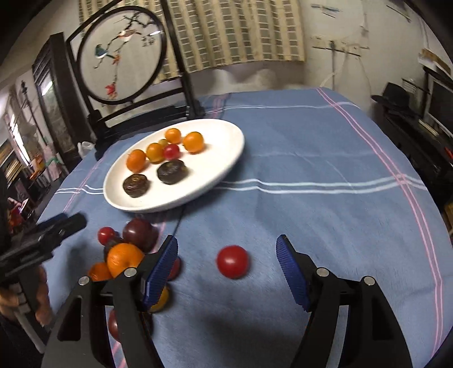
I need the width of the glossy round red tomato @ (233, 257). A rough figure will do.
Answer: 3 centimetres
